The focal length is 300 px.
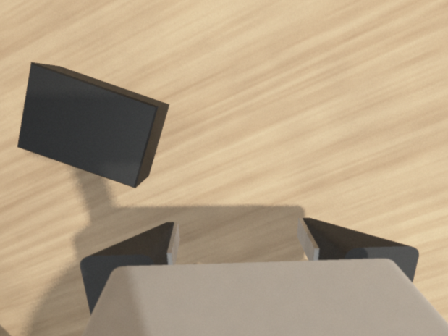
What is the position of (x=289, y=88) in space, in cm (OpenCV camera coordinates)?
(3.4, -4.1, 15.8)

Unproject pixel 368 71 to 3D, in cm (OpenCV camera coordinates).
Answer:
(7.2, -4.8, 15.4)

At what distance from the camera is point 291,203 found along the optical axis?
0.173 metres

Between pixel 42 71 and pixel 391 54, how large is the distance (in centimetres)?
16.7

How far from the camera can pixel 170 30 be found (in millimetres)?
154

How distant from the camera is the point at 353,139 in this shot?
16.3 cm

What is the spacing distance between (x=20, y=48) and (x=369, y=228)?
21.6 centimetres

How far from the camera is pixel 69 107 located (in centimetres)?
14.2

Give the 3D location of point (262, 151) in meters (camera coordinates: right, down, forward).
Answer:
(0.021, -0.009, 0.167)

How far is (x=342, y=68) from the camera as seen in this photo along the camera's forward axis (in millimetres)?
154

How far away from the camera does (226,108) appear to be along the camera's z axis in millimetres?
162

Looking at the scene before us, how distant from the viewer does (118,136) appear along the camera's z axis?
0.144 meters

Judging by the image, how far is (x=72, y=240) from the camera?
0.614ft

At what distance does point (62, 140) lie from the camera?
5.75 inches

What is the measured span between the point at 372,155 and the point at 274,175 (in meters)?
0.053

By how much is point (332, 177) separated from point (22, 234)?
19.1 cm

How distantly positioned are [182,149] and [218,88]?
3.9 centimetres
